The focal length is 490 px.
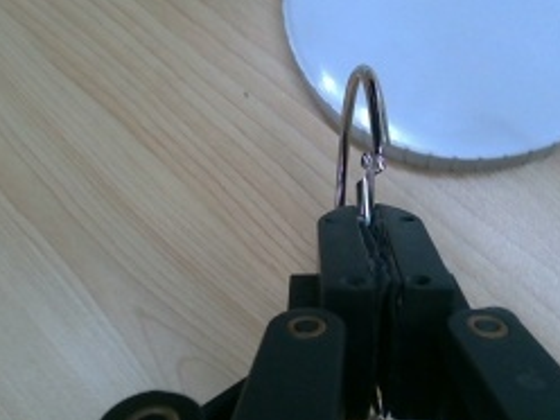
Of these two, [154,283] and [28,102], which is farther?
[28,102]

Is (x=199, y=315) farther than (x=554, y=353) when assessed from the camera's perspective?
Yes

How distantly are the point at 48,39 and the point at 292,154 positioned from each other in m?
0.15

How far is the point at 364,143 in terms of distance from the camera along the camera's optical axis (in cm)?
22.0

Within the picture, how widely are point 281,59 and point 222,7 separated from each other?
0.04 metres

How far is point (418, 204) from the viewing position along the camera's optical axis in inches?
8.30

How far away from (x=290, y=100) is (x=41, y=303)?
15.2cm

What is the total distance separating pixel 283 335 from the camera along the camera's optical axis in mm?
70

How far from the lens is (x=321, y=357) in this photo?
6.5 cm

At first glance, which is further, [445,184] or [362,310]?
[445,184]

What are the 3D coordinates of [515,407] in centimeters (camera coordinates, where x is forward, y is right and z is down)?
(5.3, 2.7, 2.2)

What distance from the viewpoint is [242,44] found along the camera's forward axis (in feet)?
0.82

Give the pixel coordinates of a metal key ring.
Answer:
[362, 134]

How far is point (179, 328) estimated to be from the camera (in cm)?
22.3

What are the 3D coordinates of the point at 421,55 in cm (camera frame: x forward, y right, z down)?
(21.2, 6.2, -6.8)

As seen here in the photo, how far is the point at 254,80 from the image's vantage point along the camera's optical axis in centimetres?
24.3

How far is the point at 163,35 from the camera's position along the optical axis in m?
0.26

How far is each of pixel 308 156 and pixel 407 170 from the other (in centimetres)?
4.6
